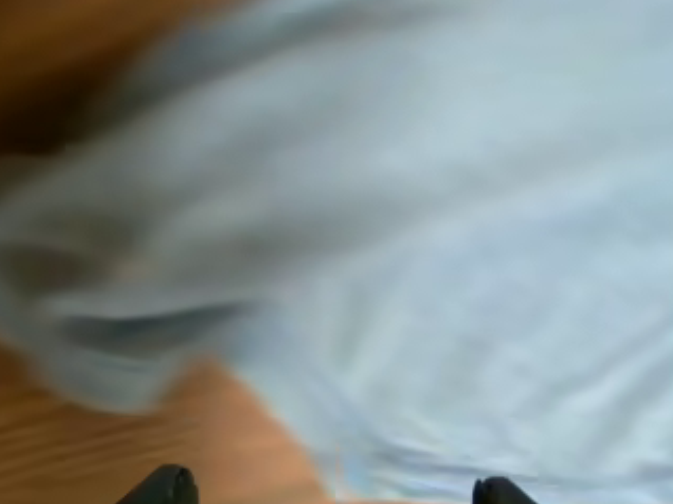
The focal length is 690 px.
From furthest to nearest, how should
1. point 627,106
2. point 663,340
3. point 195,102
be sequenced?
point 663,340 → point 627,106 → point 195,102

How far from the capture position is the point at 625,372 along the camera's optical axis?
0.26 meters

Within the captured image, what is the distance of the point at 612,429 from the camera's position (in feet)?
0.88

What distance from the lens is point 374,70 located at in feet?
0.67

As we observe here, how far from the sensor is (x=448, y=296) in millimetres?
235

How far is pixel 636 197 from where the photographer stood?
0.23 meters

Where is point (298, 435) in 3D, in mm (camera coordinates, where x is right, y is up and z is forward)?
(-14, -66, 245)

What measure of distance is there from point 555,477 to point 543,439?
2.1 centimetres

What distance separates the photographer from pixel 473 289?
0.773 feet

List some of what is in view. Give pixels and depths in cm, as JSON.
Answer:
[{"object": "shirt", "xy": [547, 195], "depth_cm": 22.7}]

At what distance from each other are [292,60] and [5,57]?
0.254 ft

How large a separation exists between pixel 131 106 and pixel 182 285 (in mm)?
57

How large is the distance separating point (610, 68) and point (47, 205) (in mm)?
177

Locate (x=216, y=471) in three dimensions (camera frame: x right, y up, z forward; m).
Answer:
(-0.043, -0.079, 0.244)

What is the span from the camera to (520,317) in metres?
0.24

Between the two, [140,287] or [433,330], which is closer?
[140,287]

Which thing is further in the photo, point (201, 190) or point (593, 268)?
point (593, 268)

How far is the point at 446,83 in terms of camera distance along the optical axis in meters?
0.21
